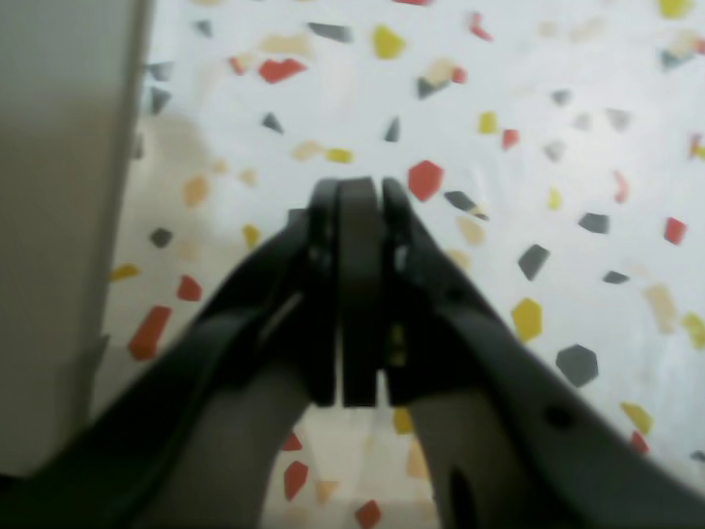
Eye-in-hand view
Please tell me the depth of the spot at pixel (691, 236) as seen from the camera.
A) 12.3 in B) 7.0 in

B

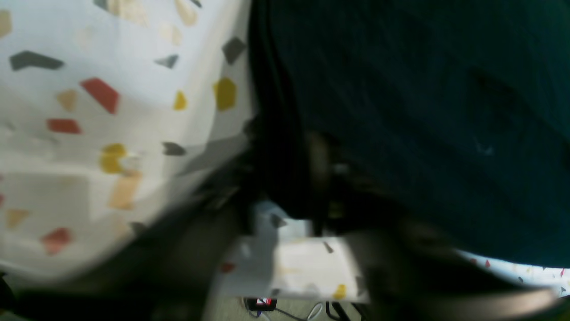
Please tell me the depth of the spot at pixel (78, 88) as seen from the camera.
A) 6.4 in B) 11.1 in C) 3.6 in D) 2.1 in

C

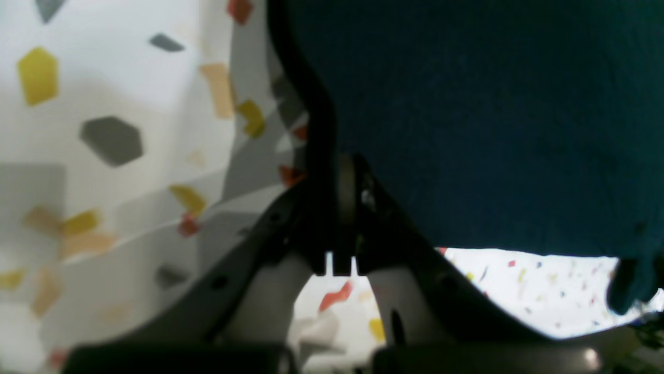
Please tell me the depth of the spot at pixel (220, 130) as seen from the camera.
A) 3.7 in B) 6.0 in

A

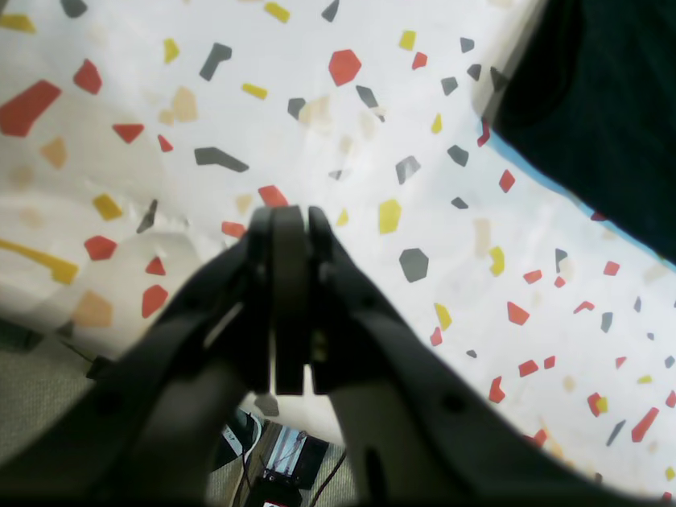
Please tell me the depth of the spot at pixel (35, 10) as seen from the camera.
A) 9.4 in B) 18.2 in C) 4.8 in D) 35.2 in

C

